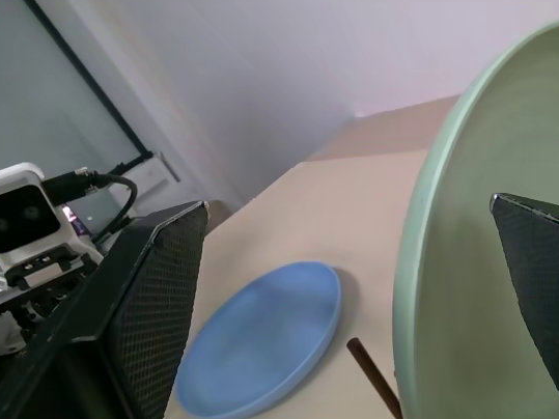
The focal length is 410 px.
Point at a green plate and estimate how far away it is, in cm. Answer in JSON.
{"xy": [552, 127], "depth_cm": 14.5}
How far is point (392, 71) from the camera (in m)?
0.819
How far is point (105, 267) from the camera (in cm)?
6.6
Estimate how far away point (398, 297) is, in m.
0.093
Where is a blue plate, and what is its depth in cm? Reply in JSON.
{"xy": [263, 340], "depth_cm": 42.6}
